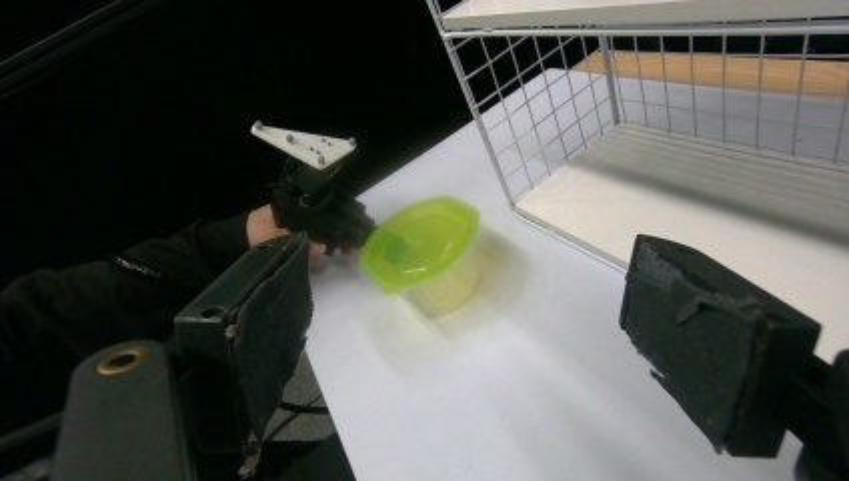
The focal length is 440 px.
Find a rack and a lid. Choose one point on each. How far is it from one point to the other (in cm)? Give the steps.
Rack: at (661, 127), depth ≈ 43.4 cm
Lid: at (413, 247), depth ≈ 39.7 cm
Gap across the image ≈ 27.5 cm
Depth gap = 43.4 - 39.7 = 3.7 cm
Total distance = √(gap across the image² + depth gap²) = √(27.5² + 3.7²) = 27.7 cm
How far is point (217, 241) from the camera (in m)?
0.45
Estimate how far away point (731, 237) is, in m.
0.30
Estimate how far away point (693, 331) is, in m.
0.07
